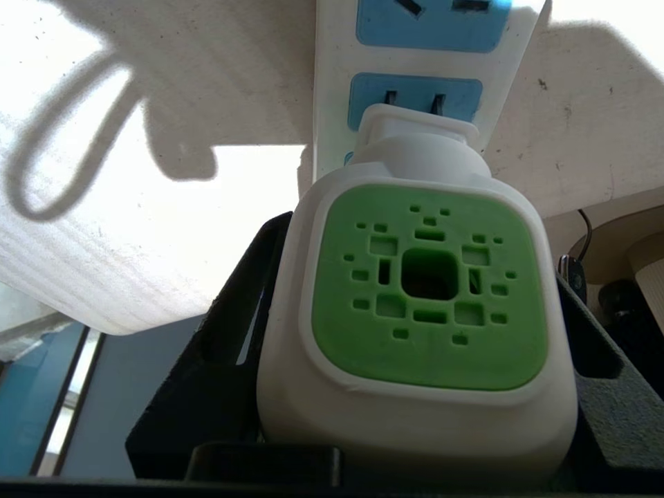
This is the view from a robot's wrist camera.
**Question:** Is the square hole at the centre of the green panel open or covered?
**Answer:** The square hole at the centre appears to be open.

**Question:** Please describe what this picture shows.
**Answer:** A dark gripper is around a white plastic device with a perforated face, next to a white strip of electrical outlets on a pale, sunlit surface.

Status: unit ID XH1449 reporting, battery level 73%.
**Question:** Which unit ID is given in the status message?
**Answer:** The unit ID is XH1449.

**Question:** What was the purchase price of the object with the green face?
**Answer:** The photo does not show what it cost, so I cannot tell.

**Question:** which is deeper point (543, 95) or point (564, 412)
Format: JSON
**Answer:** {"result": "point (543, 95)"}

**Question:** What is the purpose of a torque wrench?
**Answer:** A torque wrench is used to tighten a fastener to a specified torque.

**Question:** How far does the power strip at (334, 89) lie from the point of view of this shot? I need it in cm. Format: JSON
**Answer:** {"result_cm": 13.7}

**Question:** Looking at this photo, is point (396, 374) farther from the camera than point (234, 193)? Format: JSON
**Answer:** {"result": false}

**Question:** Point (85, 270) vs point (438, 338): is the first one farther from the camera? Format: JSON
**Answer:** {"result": true}

